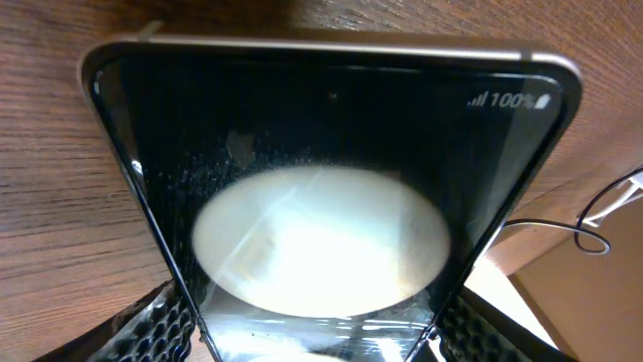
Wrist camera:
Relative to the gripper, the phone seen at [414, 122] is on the right.
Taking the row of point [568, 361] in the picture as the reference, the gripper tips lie above it.
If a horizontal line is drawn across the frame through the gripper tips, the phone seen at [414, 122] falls above it.
